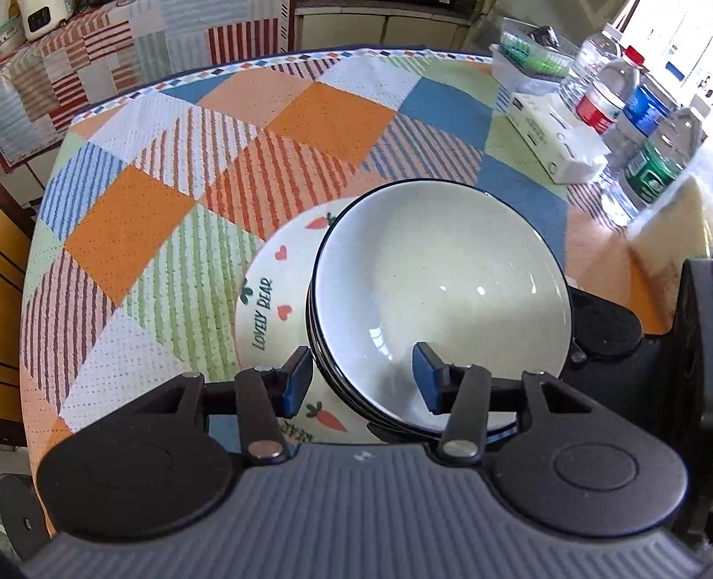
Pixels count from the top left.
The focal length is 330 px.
depth from camera for the tissue pack seen at [553, 129] approx. 34 centimeters
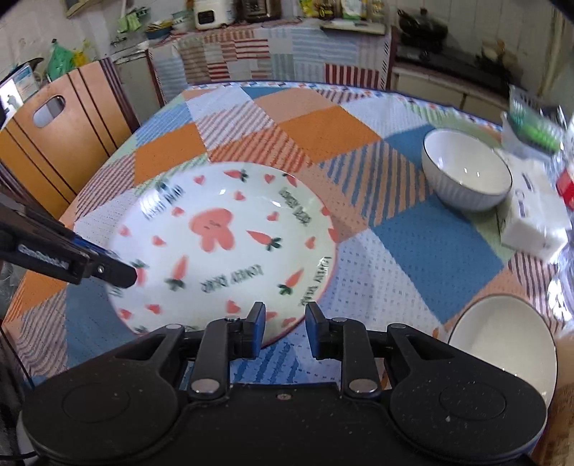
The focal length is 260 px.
depth from camera for the point at [131, 357] approx. 7 centimeters
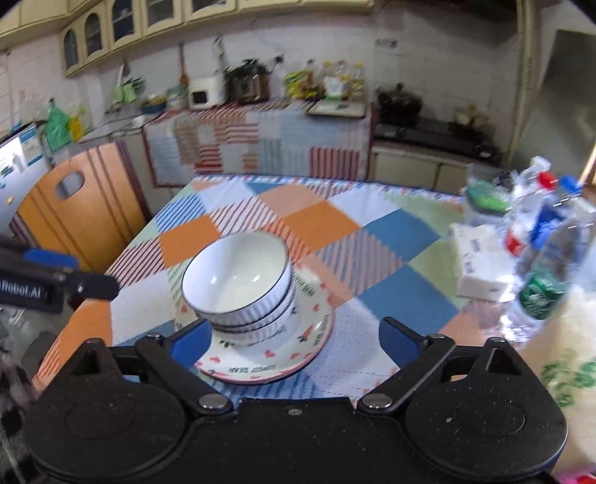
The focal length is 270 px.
depth from camera for the point at [495, 80] approx. 106 centimeters
